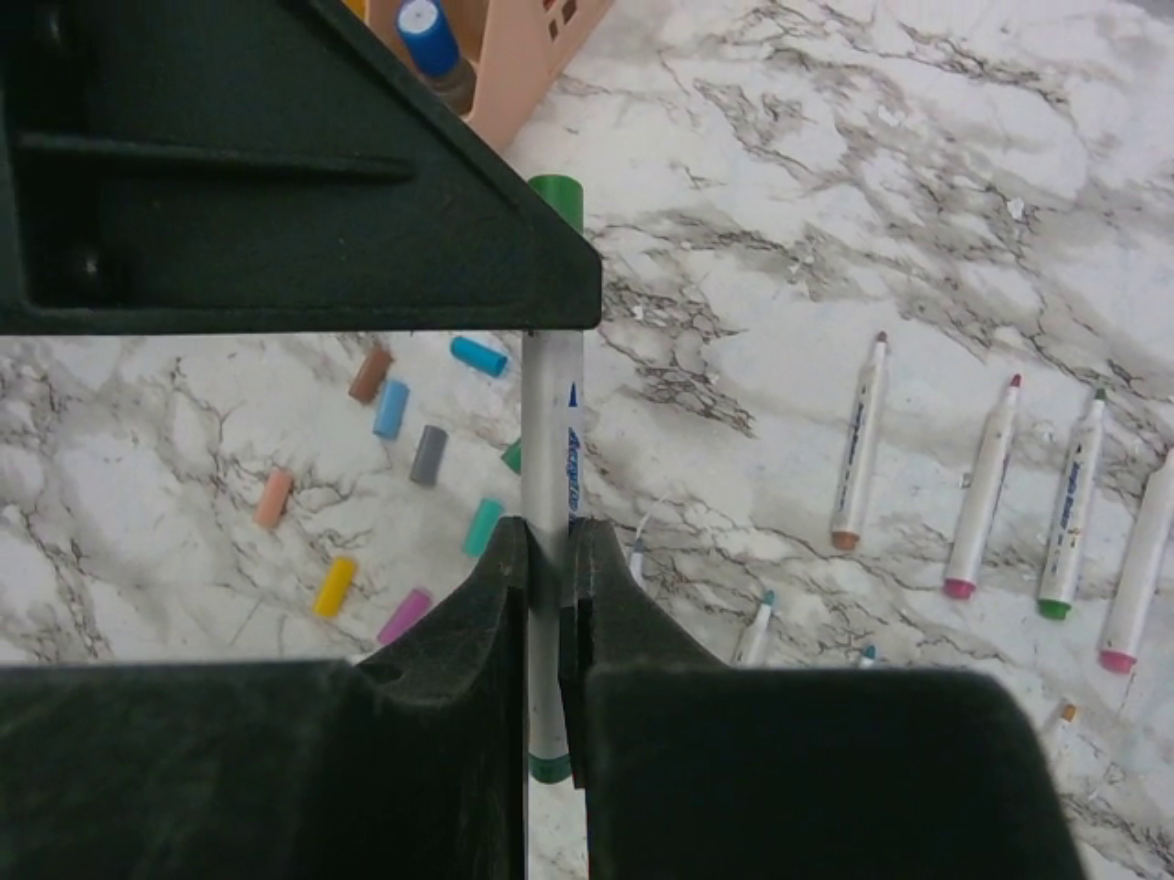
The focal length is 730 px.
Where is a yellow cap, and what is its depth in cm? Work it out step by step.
Position in the image: (340, 576)
Edge pixels: (323, 614), (347, 558)
Apparent span = √((347 − 323)² + (614 − 558)²) = 61 px
Real span ≈ 3.0 cm
Distance = focal length × real span / apparent span = 730 × 3.0 / 61 = 35.9 cm
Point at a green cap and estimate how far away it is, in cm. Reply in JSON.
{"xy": [560, 187], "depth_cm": 14.3}
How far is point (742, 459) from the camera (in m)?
0.364
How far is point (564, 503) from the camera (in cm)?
14.3
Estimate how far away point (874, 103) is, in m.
0.405
